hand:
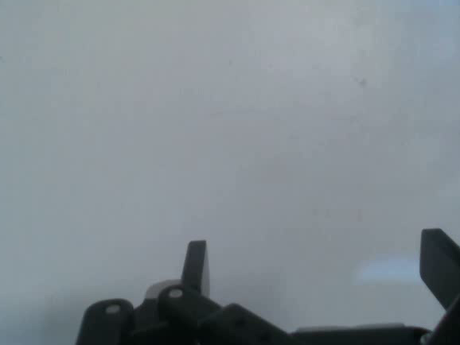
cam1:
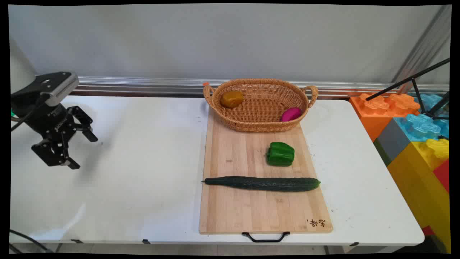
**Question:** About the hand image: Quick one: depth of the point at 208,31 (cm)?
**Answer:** 32.0 centimetres.

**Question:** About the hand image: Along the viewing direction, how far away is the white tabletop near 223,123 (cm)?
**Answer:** 32.3 centimetres.

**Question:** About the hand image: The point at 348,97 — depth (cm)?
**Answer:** 33.1 centimetres.

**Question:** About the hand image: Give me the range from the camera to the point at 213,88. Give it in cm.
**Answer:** 32.2 centimetres.

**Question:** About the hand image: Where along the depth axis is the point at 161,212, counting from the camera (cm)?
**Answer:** 32.2 centimetres.

